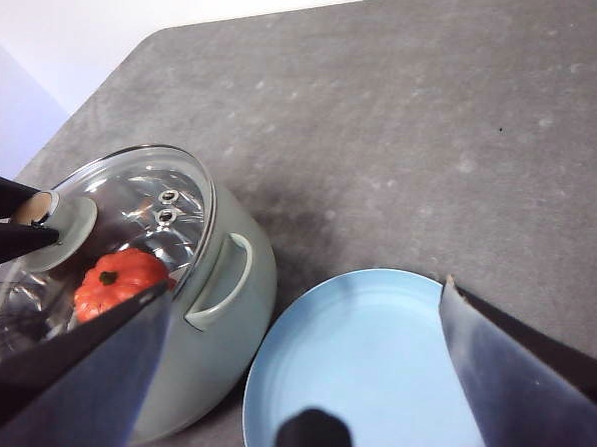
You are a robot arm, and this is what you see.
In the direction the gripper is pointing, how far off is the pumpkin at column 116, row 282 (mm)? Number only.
222

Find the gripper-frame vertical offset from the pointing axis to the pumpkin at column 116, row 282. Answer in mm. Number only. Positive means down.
129

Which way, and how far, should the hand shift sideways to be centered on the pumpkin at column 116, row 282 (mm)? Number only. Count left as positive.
161

